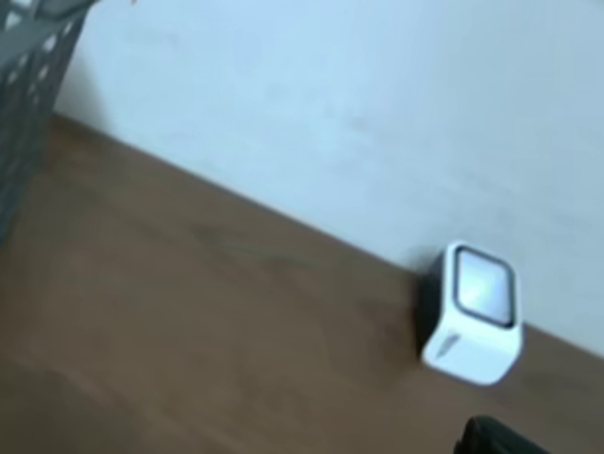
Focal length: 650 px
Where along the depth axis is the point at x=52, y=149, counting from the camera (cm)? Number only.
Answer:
69.0
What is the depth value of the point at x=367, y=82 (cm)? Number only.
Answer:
69.4
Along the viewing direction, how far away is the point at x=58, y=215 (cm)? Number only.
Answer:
61.2
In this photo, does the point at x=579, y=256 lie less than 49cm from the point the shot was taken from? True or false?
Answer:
false
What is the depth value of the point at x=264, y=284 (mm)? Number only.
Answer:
674
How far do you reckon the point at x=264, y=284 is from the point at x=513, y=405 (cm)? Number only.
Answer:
28.4
